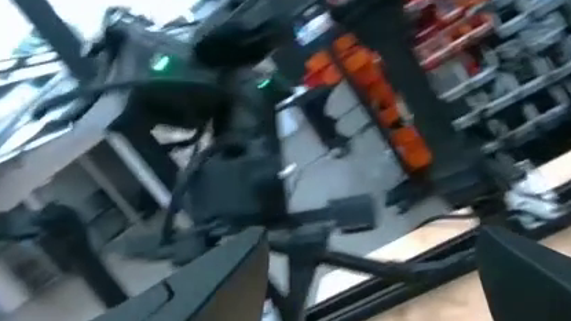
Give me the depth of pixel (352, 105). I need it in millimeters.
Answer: Approx. 2671 millimeters
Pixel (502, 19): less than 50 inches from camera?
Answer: No
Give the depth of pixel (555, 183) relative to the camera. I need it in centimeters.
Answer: Approx. 63.7 centimeters
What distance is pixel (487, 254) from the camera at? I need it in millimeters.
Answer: Approx. 95 millimeters
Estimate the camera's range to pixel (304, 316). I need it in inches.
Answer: Approx. 29.2 inches
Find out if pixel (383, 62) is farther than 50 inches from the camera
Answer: No
